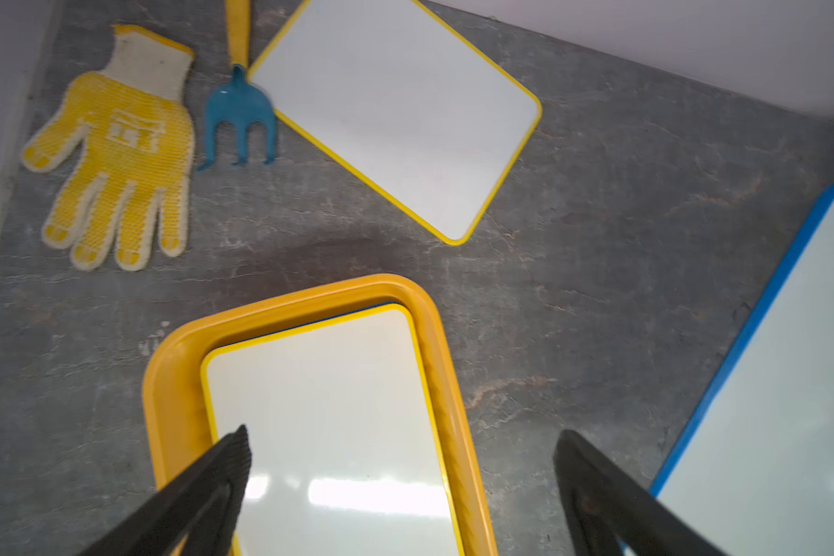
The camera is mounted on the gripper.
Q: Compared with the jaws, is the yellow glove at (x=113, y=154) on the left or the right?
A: Left.
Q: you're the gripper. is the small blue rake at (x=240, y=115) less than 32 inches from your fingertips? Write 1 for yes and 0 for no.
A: 1
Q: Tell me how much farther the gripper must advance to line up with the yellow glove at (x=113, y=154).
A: Roughly 10.7 inches.
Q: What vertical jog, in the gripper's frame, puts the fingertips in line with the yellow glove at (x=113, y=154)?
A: Up 1.8 inches.
